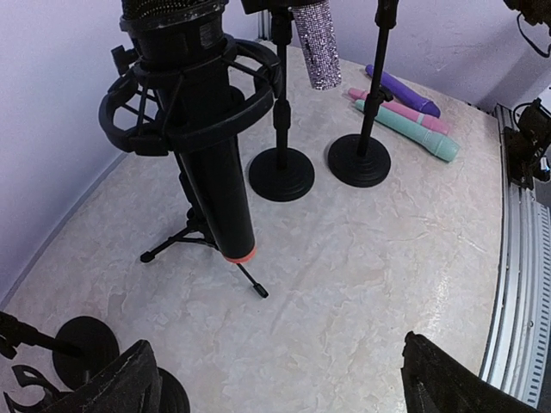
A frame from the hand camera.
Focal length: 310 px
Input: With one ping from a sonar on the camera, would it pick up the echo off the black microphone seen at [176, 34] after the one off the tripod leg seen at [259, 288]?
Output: no
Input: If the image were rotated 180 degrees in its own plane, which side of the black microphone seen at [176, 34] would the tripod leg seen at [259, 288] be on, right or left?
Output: left
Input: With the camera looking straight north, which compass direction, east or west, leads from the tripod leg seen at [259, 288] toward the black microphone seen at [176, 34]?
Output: west
